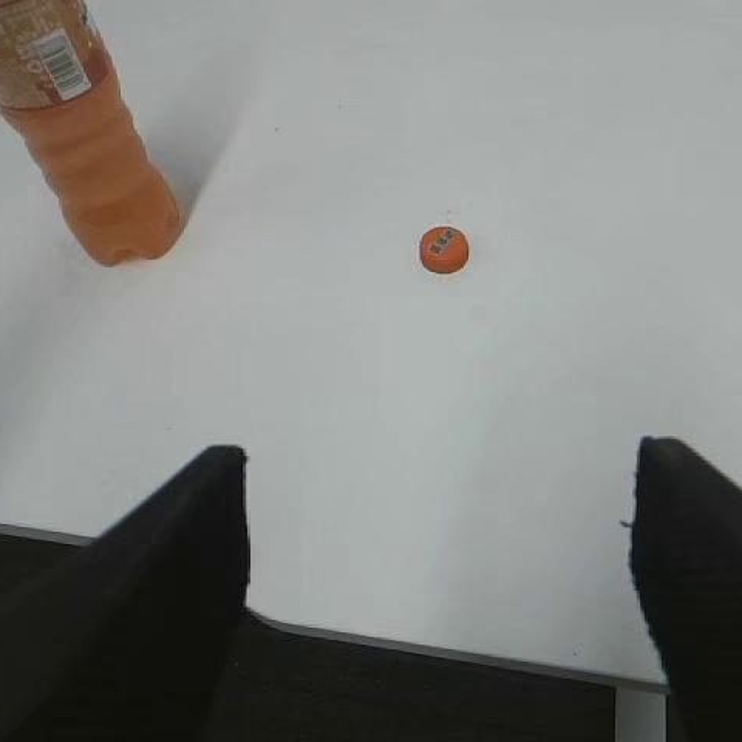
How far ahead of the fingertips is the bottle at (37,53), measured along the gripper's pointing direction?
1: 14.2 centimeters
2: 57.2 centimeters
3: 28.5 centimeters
3

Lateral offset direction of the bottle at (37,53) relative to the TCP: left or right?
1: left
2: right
1

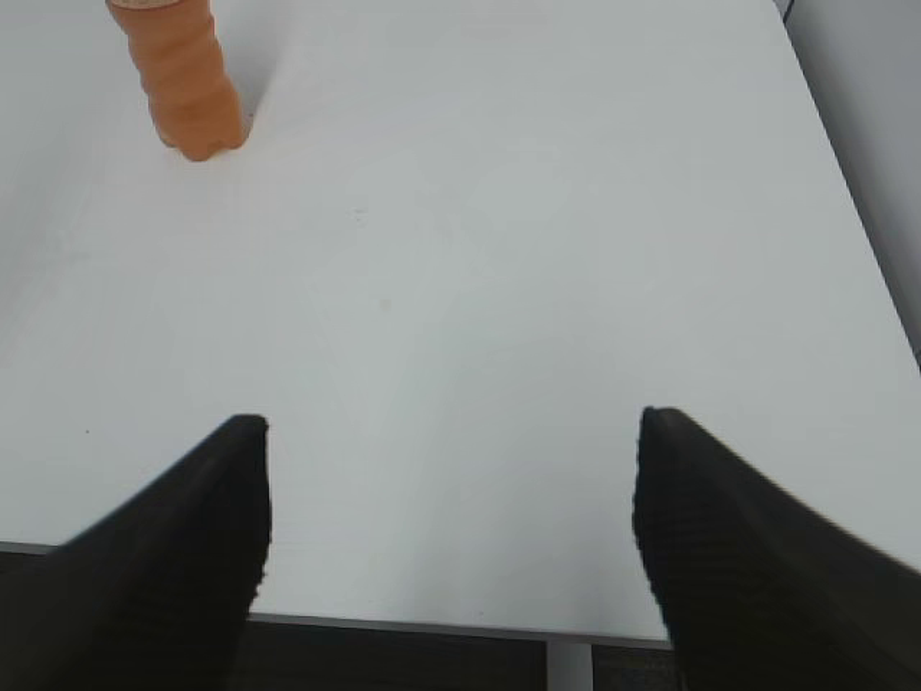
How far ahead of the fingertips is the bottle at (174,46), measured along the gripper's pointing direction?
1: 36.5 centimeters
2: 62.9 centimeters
1

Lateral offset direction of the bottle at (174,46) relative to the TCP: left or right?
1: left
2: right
1

